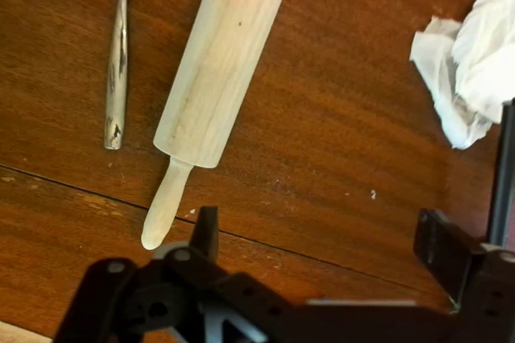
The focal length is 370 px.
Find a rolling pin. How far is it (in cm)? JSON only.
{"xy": [220, 86], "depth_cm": 30.7}
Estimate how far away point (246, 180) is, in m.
0.364
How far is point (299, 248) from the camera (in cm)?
40.0
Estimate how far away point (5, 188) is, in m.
0.320
